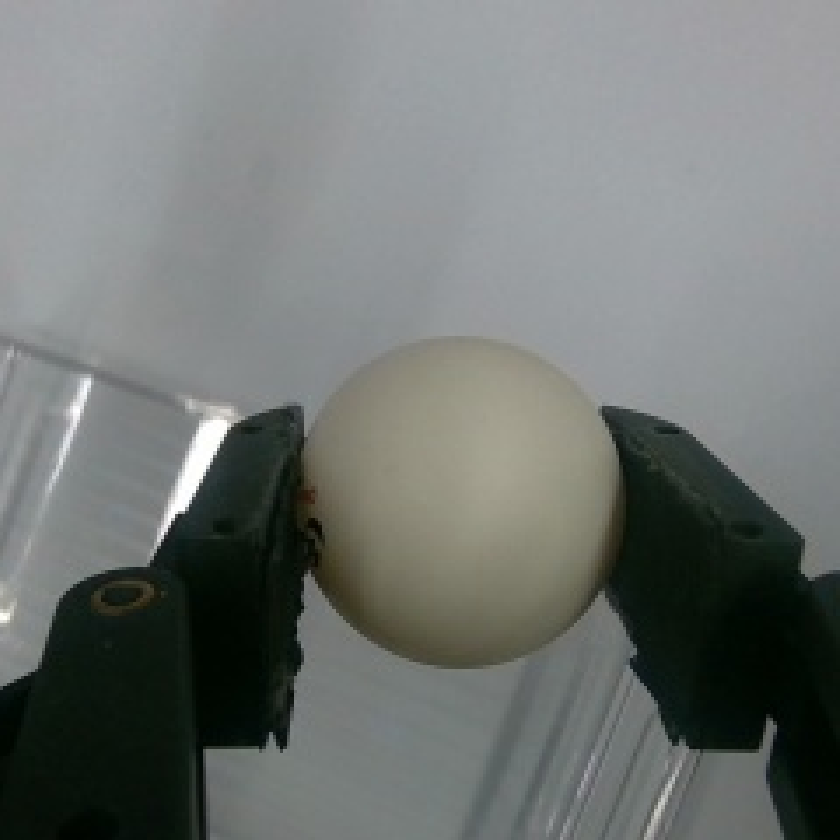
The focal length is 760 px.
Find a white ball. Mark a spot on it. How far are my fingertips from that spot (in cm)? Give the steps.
Where the fingertips would meet: pixel (450, 470), depth: about 11.4 cm
White ball: pixel (460, 453), depth: about 7.4 cm
Ahead = object depth - fingertip depth = 7.4 - 11.4 = -4.0 cm
Right of the fingertips: about -0.2 cm
Down from the fingertips: about -0.4 cm
Straight-line distance = sqrt(ahead^2 + right^2 + down^2) = sqrt((-4.0)^2 + (-0.2)^2 + (-0.4)^2) = 4.0 cm
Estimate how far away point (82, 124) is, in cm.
29.0
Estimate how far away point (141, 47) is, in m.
0.287
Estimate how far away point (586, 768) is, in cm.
26.1
